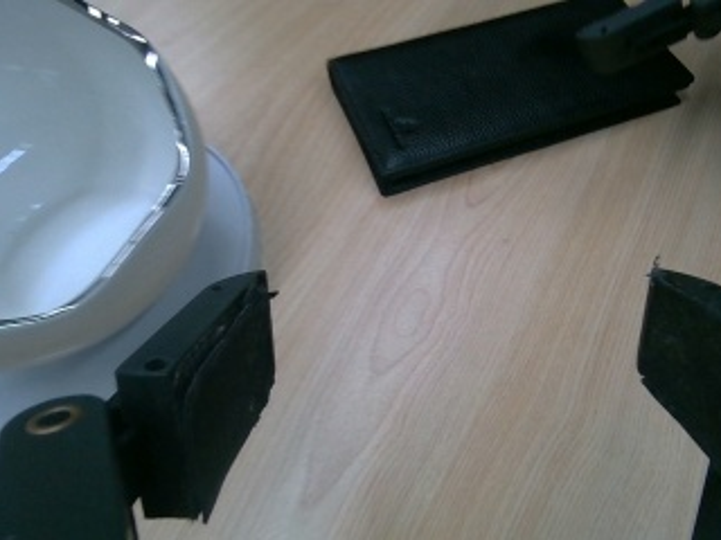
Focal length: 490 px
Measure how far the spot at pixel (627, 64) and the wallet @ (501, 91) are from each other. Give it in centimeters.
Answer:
6.8 centimeters
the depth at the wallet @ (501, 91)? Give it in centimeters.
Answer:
25.7 centimeters
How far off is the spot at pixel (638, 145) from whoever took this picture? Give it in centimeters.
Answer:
25.4 centimeters
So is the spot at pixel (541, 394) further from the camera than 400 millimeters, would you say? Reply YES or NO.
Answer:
NO
